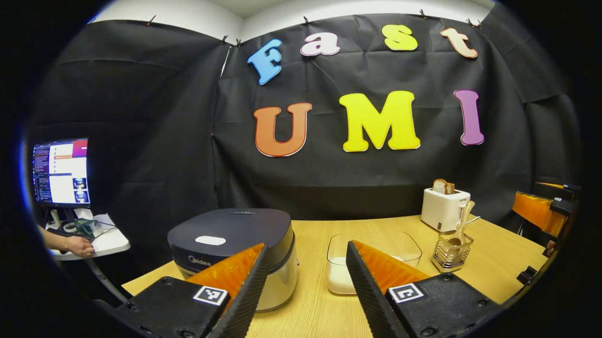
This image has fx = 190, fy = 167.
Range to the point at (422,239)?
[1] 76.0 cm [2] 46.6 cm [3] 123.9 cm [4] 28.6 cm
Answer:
[2] 46.6 cm
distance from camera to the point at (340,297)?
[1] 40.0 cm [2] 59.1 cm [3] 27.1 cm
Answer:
[3] 27.1 cm
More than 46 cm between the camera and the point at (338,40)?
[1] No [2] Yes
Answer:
[2] Yes
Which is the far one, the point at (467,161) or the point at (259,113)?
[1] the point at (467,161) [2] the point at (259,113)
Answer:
[2] the point at (259,113)
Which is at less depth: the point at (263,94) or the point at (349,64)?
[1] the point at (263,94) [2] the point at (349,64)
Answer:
[2] the point at (349,64)
